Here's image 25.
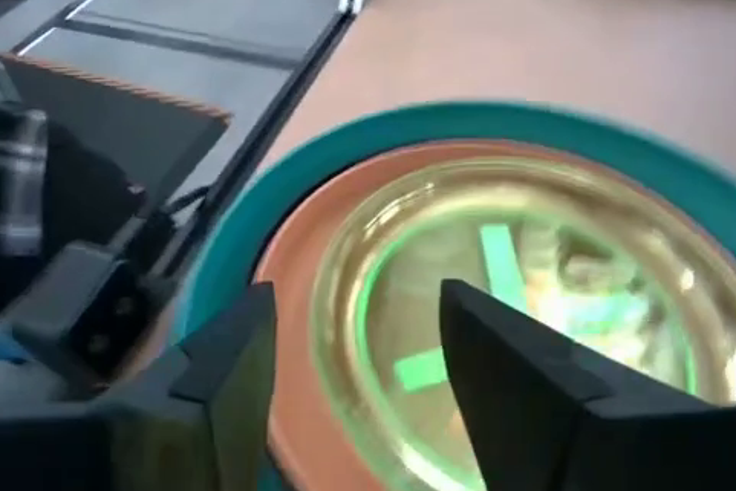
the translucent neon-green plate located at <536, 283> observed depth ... 19.7 centimeters
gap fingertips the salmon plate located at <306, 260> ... 8.8 centimeters
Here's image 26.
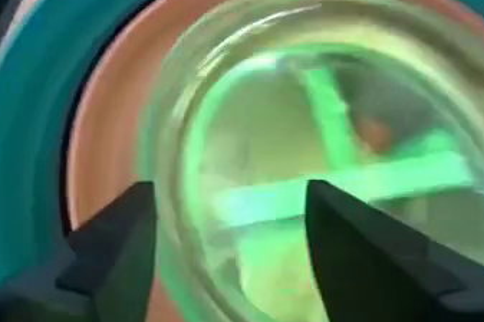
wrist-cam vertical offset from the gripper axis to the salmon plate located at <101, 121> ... up 1.0 centimeters
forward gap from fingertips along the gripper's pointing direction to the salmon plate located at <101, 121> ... 3.9 centimeters
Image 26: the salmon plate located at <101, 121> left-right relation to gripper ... left
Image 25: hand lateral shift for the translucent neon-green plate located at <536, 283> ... right 7.9 centimeters
